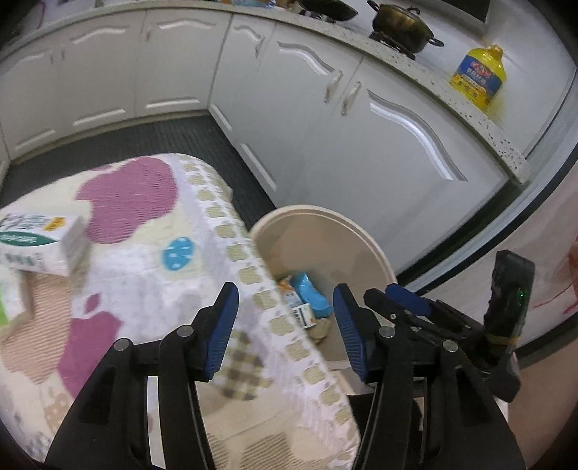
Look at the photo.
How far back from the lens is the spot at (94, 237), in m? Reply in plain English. It's 0.159 meters away.
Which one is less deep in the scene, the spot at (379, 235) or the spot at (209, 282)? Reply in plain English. The spot at (209, 282) is closer.
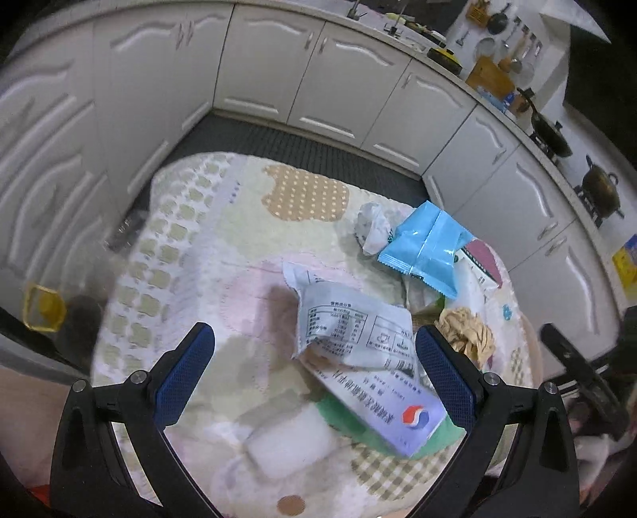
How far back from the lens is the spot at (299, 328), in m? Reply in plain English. It's 0.152 meters away.
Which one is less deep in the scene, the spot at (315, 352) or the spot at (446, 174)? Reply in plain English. The spot at (315, 352) is closer.
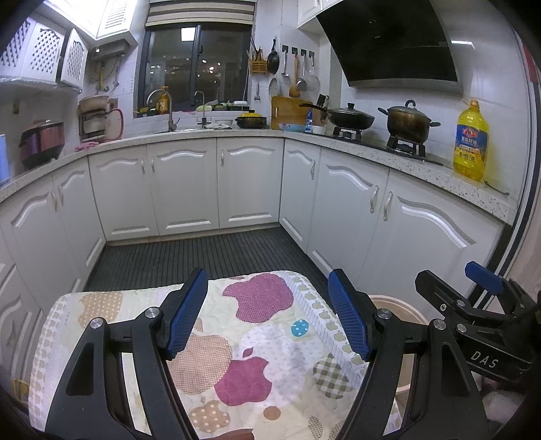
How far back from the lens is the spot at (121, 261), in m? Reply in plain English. It's 1.139 meters away.
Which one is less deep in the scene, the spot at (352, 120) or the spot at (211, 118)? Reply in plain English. The spot at (352, 120) is closer.
